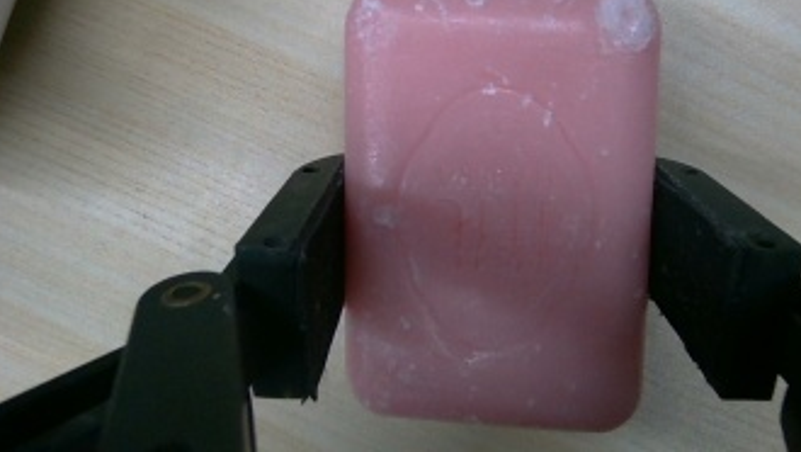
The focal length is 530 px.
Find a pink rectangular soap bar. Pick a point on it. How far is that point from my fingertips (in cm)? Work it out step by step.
Where the fingertips would meet: pixel (489, 190), depth ≈ 11.2 cm
Pink rectangular soap bar: pixel (501, 69), depth ≈ 7.8 cm
Ahead = object depth − fingertip depth = 7.8 − 11.2 = -3.4 cm
Right of the fingertips ≈ -0.1 cm
Down from the fingertips ≈ -2.0 cm
Total distance = √(ahead² + right² + down²) = √((-3.4)² + (-0.1)² + (-2.0)²) = 3.9 cm
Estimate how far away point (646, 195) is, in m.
0.08
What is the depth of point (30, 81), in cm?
12.1
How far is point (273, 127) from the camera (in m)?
0.12
